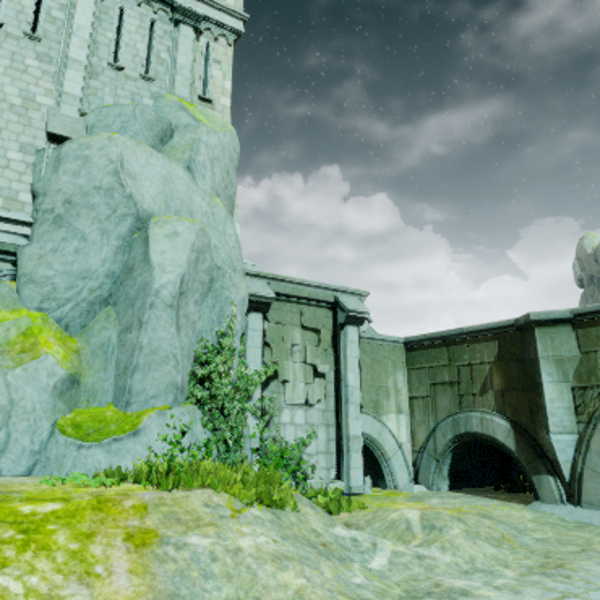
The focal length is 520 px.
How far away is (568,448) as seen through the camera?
534 inches

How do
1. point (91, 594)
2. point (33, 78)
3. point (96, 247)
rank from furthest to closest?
point (33, 78) → point (96, 247) → point (91, 594)

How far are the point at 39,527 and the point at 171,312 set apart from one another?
5.22 m

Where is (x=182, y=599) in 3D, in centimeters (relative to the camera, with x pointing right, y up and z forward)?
(-122, -302, 554)

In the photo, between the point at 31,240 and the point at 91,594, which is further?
the point at 31,240

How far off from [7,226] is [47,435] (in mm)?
5012

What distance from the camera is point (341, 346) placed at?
16269mm

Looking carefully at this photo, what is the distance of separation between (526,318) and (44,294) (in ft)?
39.9

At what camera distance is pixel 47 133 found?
12082 mm

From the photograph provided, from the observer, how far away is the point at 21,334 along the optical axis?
10222 mm

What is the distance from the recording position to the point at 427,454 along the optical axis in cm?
1710

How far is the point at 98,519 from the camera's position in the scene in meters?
6.32

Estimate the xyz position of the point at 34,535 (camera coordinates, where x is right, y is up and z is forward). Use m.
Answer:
(-2.86, -2.50, 5.67)

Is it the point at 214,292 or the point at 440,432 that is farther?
the point at 440,432

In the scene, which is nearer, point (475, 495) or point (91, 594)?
point (91, 594)

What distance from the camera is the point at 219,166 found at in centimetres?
1448

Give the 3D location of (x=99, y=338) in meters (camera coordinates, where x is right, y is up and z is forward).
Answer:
(-4.31, -0.78, 10.99)

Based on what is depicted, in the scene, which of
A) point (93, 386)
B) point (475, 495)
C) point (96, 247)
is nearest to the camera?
point (93, 386)

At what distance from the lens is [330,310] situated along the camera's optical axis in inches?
654

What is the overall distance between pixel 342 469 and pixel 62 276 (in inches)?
370

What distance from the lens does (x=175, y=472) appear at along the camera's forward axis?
7930mm

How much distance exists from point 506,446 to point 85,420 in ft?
36.3

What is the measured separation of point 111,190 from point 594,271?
57854mm
